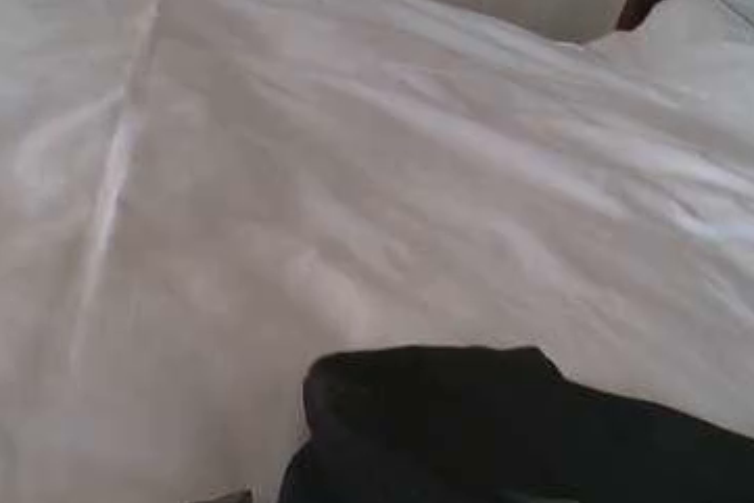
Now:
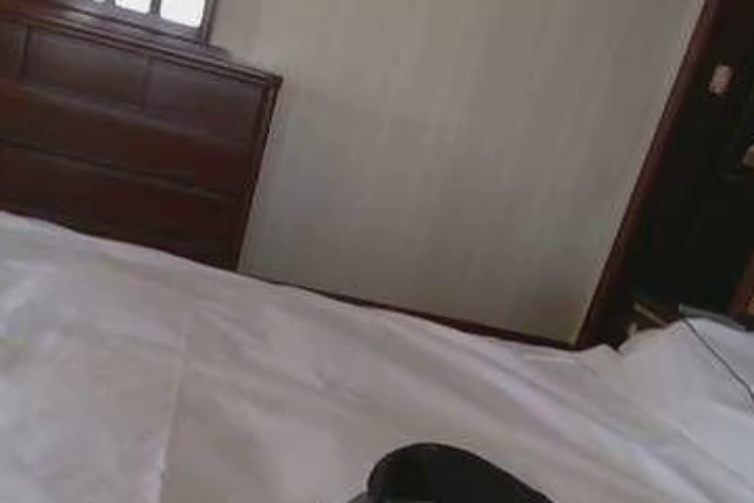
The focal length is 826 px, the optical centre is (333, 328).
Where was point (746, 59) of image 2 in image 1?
out of view
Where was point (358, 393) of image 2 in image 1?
[356, 14]
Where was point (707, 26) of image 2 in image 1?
out of view
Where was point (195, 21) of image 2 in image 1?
out of view
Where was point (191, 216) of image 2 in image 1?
out of view
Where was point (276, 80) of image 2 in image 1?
out of view
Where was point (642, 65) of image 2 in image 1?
out of view
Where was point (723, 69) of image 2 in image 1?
out of view
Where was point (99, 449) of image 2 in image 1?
out of view
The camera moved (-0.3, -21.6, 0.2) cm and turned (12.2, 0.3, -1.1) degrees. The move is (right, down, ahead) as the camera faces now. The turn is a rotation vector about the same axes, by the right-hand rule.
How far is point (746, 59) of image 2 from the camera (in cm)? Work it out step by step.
Match in image 1: out of view, so can't triangulate
Depth ≈ 307.6 cm
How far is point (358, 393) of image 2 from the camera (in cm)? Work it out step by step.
Match in image 1: (356, 14)
Lens distortion: small
Without the rotation = (356, 14) rotated by (-12.2, -0.3, 1.1) degrees = (355, 203)
Disparity in y = 203 - 393 = -190 px
Pixels from centre = 203 - 328 = -125 px
Depth = (focal length * move down - pixels from centre * move ahead) / disparity = (826 * (-21.6) - (-125) * 0.2) / (-190) = (-17841.6 - (-25)) / (-190) = -17816.6 / (-190) = 93.8 cm
